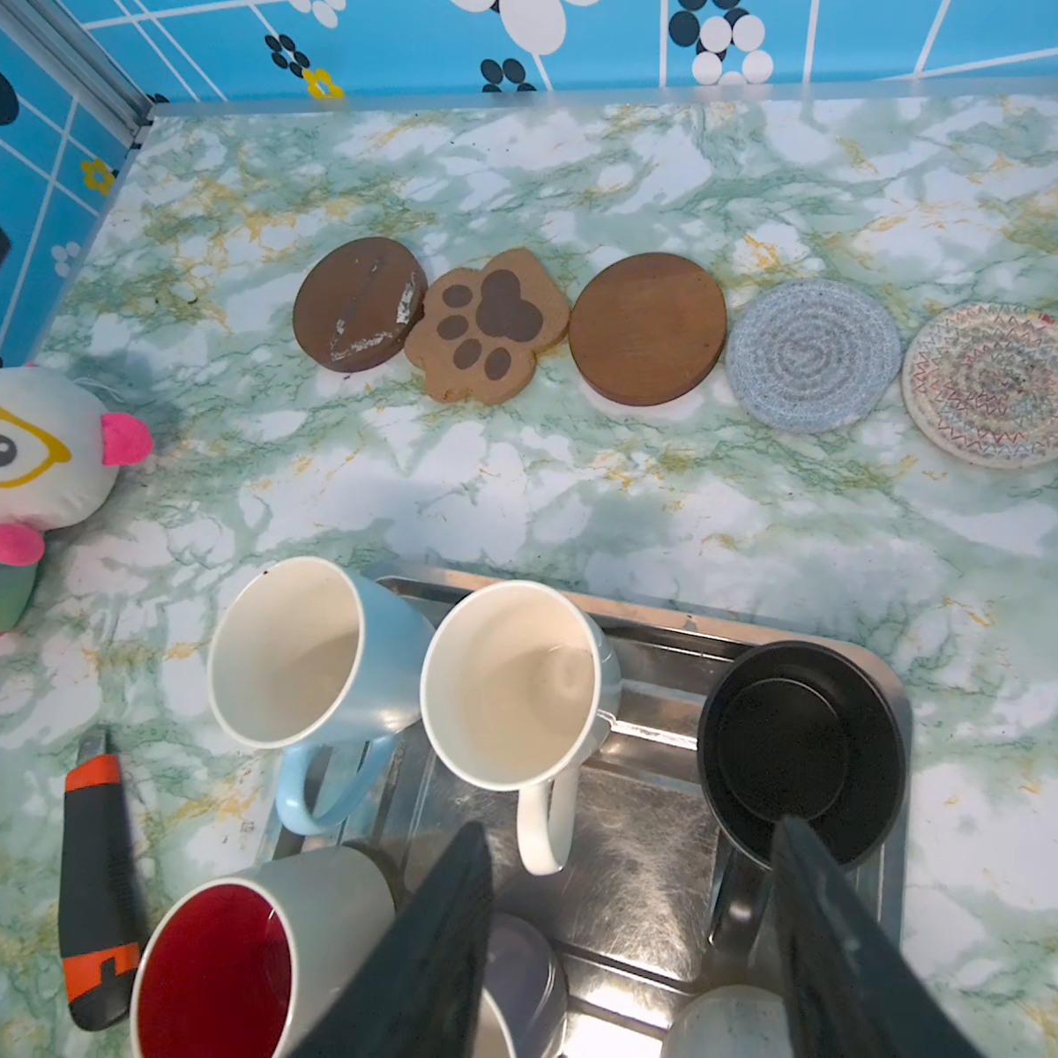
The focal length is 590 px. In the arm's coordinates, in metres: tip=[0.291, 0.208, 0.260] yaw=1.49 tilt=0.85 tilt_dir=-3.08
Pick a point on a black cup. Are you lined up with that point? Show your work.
Black cup: at (804, 751)
Going straight down, the gripper lands at: (689, 792)
Gap right in the picture ≈ 0.061 m
Gap up in the picture ≈ 0.020 m
Picture right, in the arm's axes = (cos(yaw), sin(yaw)) = (cos(1.49), sin(1.49)) = (0.081, 0.997)
Picture up, in the arm's axes = (-sin(yaw), cos(yaw)) = (-0.997, 0.081)
Move = gap right * picture right + gap up * picture up = 0.061 * (0.081, 0.997) + 0.020 * (-0.997, 0.081) = (-0.015, 0.062) m
Target = tip + move = (0.291, 0.208) + (-0.015, 0.062) = (0.276, 0.270) m
Distance to move = sqrt((-0.015)^2 + 0.062^2) = 0.064 m
Lined up (within 0.02 m)? 0.064 >= 0.02, so no
